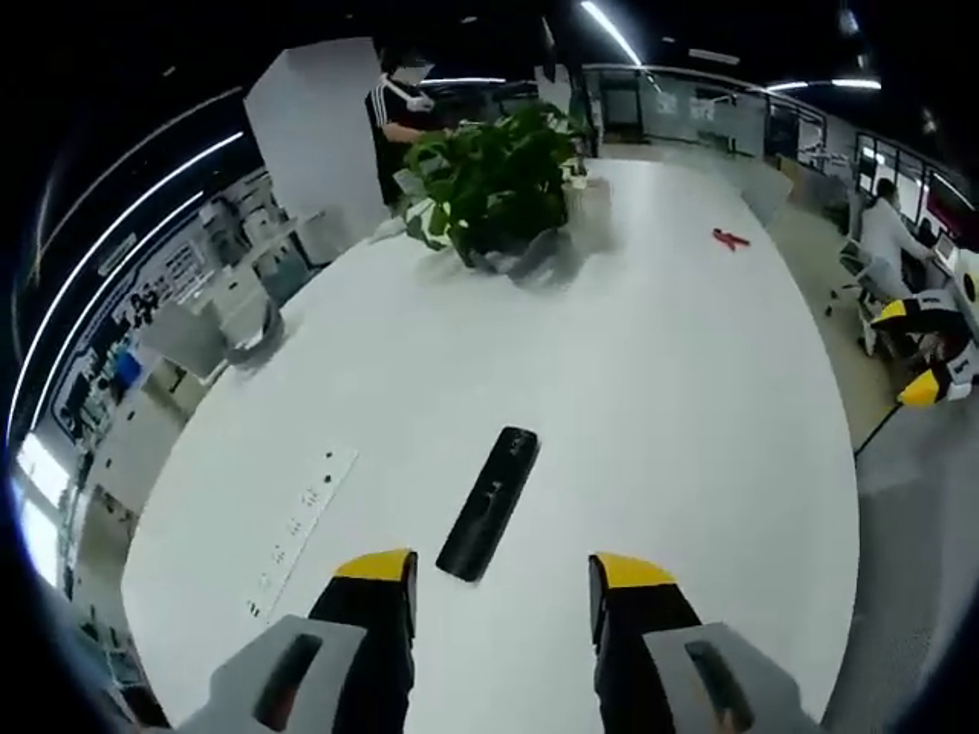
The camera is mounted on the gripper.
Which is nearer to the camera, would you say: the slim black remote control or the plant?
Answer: slim black remote control
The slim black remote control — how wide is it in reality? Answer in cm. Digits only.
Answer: 4.3
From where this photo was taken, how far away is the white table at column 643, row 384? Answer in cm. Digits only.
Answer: 33.5
